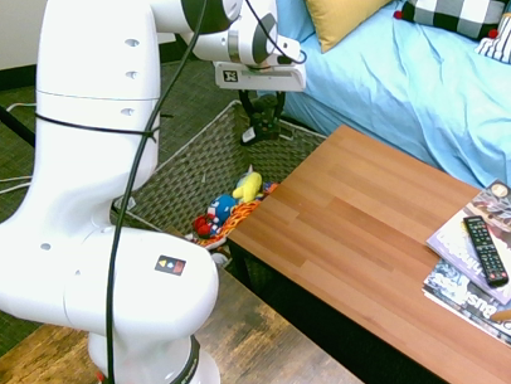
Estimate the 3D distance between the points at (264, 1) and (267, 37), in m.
0.080
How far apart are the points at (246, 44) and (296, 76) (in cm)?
20.0
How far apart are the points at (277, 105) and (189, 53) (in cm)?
28.1
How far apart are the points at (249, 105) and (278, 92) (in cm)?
8.1
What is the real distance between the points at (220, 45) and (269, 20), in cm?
10.3
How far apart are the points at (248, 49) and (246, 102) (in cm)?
25.9
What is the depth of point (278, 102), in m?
1.152
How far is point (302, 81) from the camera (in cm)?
109.4
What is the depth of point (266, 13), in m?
0.934
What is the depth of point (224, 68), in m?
1.082
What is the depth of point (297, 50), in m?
1.063
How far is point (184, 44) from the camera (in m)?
0.903
